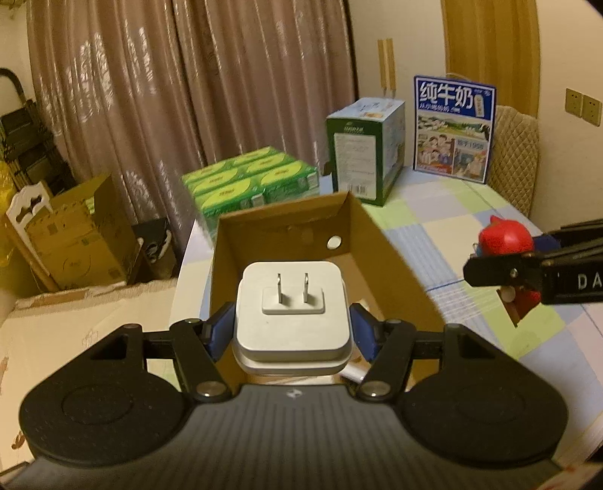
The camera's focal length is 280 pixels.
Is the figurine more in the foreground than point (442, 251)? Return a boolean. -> true
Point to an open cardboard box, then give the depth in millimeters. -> (396, 259), 316 mm
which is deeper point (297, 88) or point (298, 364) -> The more distant is point (297, 88).
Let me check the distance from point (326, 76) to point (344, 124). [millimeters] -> I'd say 1052 mm.
